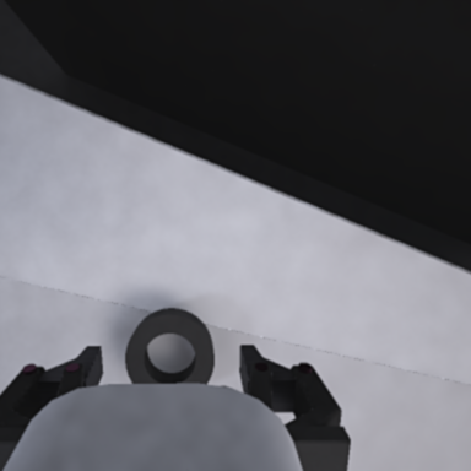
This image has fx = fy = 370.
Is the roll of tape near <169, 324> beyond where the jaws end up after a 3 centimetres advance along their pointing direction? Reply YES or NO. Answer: YES
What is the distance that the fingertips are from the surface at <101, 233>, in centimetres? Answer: 12.1 centimetres
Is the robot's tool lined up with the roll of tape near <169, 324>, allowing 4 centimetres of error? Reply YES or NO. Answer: YES
